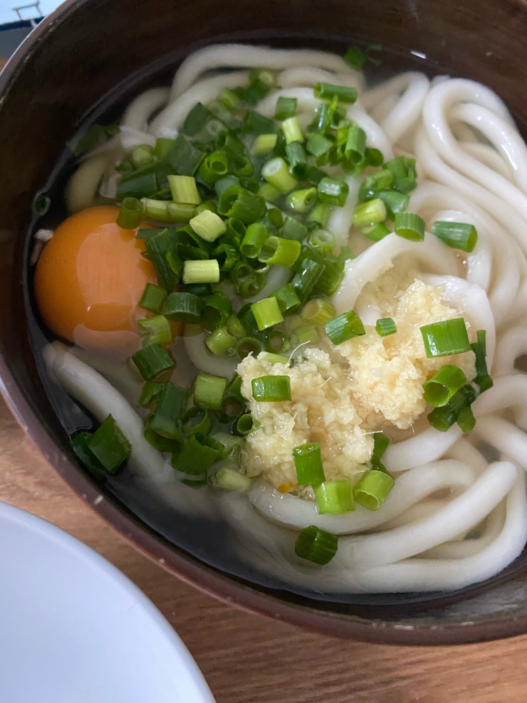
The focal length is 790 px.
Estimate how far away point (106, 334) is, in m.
0.218
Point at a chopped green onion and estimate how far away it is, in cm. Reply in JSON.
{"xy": [109, 445], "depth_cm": 20.2}
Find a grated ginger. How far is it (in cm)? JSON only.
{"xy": [349, 386], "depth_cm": 20.8}
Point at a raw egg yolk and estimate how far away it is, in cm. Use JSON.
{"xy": [93, 281], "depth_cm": 21.5}
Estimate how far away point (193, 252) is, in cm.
21.8
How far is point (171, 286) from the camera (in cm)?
21.8
